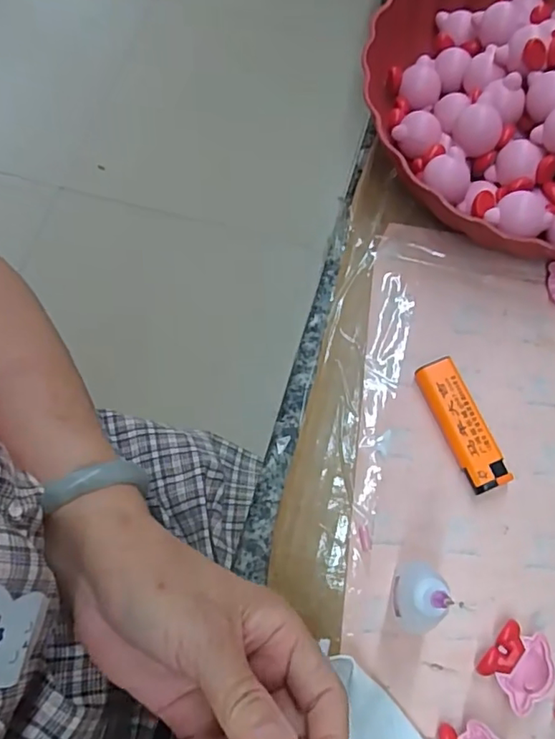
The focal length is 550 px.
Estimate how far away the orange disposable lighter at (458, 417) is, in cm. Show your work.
Opposite edges: (429, 363), (494, 488)
True span ≈ 8.2 cm
Span in the image = √((494 − 429)² + (488 − 363)²) = 141 px
Depth = focal length × true span / span in the image = 550 × 8.2 / 141 = 32.0 cm
